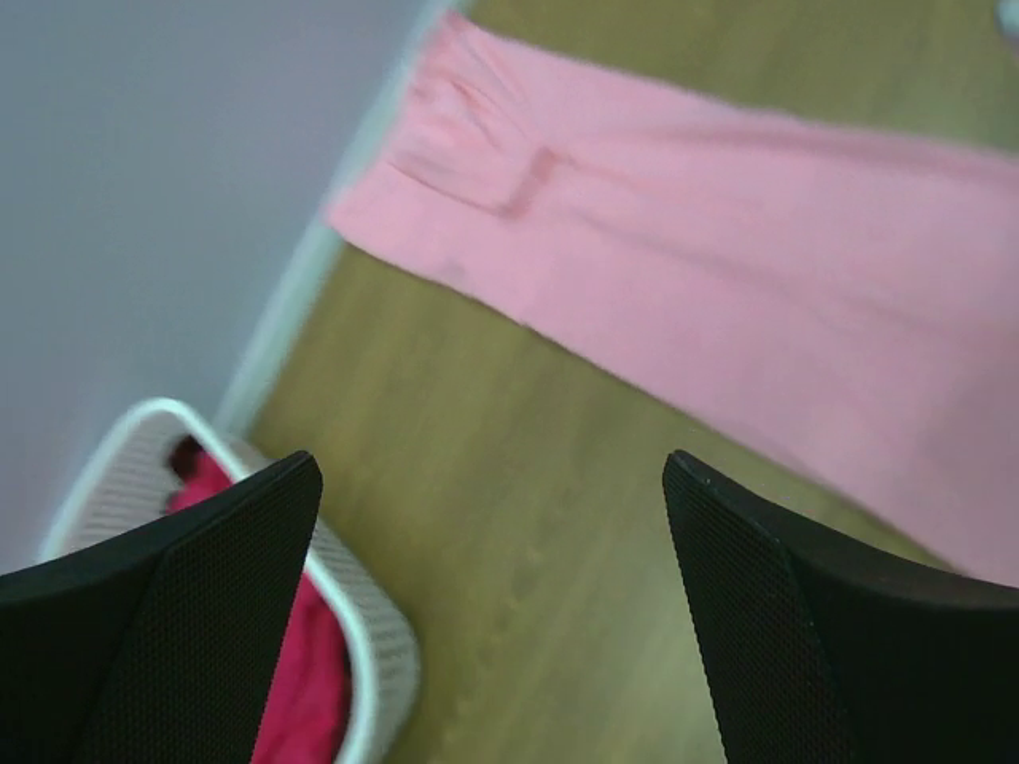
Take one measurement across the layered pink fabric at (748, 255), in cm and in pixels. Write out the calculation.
True span ≈ 19.6 cm
Opposite edges: (670, 403), (818, 125)
Span in pixels = √((818 - 670)² + (403 - 125)²) = 315 px
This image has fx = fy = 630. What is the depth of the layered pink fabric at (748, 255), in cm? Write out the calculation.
Distance = focal length × true span / span in pixels = 630 × 19.6 / 315 = 39.2 cm
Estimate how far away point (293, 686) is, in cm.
41.1
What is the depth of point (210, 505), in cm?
10.7
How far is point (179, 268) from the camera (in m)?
0.527
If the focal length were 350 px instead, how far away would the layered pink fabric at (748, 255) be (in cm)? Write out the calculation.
Distance = focal length × true span / span in pixels = 350 × 19.6 / 315 = 21.8 cm
